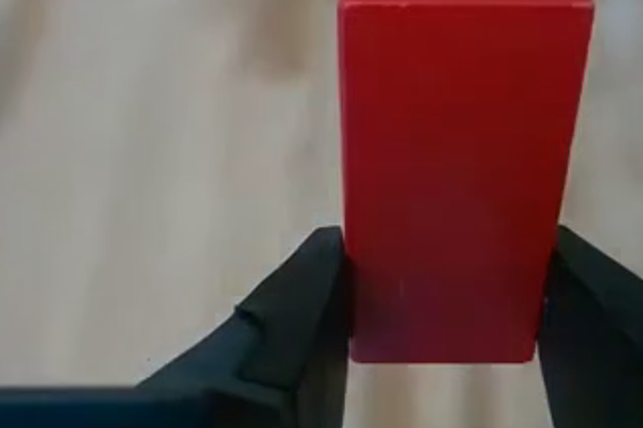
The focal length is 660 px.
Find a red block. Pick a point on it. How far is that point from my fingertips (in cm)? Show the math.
Where the fingertips would meet: pixel (442, 263), depth: about 11.0 cm
Red block: pixel (465, 39), depth: about 7.9 cm
Ahead = object depth - fingertip depth = 7.9 - 11.0 = -3.1 cm
Right of the fingertips: about 0.0 cm
Down from the fingertips: about -3.2 cm
Distance = sqrt(ahead^2 + right^2 + down^2) = sqrt((-3.1)^2 + 0.0^2 + (-3.2)^2) = 4.5 cm
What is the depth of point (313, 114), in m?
0.36
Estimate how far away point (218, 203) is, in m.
0.32
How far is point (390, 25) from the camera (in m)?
0.08
